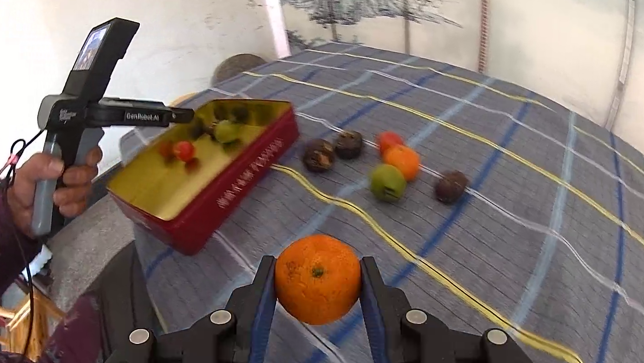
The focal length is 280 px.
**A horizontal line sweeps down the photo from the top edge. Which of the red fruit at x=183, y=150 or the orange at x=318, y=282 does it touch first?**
the red fruit

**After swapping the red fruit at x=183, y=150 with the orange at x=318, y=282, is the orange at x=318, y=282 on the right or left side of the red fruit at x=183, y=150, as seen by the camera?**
left

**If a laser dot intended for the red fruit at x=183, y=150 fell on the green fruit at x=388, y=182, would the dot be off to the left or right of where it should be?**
right

